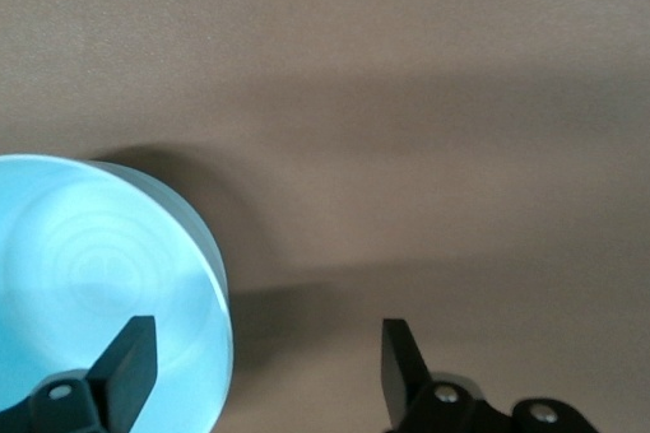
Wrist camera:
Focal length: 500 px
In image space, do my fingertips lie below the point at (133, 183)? yes
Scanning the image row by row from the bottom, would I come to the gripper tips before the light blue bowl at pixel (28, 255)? yes
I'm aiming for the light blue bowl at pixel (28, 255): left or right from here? left
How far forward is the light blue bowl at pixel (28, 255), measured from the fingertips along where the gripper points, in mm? 26
